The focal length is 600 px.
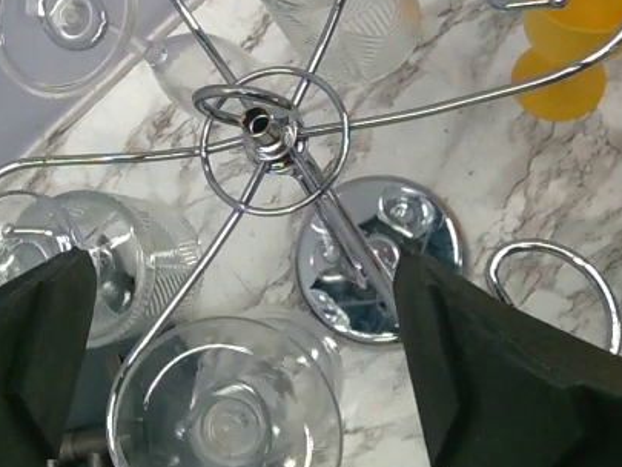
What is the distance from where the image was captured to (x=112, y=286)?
22.3 cm

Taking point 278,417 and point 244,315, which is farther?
point 244,315

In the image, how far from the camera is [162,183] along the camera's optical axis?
0.586 metres

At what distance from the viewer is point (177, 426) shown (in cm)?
18.6

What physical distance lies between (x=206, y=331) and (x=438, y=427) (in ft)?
0.296

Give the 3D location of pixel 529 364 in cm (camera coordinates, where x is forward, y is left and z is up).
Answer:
(8.3, -2.9, -1.7)

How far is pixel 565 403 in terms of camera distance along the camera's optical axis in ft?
0.235

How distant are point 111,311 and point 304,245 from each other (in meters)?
0.328

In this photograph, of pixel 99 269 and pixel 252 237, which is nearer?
pixel 99 269

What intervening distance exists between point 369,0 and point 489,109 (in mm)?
289

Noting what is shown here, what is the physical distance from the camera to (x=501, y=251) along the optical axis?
18.95 inches

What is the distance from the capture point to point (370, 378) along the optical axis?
0.510 m

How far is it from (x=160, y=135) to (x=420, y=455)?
37.7cm

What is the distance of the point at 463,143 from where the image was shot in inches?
20.87

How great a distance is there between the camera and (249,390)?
0.613 ft

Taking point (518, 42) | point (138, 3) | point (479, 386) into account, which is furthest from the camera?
point (138, 3)

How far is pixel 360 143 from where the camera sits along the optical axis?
0.551 metres

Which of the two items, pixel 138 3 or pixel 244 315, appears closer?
pixel 244 315

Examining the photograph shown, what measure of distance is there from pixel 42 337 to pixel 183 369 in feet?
0.251

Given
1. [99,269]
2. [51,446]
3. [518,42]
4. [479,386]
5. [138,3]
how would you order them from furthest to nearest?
[138,3]
[518,42]
[99,269]
[51,446]
[479,386]

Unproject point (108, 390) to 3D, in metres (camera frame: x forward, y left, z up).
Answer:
(0.503, 0.170, -0.132)

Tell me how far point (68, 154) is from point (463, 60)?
1.337 ft

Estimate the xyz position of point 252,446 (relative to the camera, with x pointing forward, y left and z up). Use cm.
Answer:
(18.5, 1.8, -6.4)
